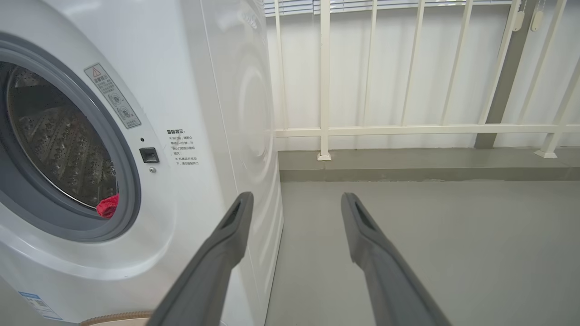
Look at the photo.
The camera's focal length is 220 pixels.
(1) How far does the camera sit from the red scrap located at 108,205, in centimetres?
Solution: 39.9 centimetres
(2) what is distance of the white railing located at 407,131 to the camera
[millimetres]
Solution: 1133 millimetres
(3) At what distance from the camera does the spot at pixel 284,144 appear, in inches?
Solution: 53.0 inches
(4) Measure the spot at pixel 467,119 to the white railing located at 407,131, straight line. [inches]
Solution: 12.3 inches
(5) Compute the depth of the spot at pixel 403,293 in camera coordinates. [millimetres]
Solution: 61 millimetres
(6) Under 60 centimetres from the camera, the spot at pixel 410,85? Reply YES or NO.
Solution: NO
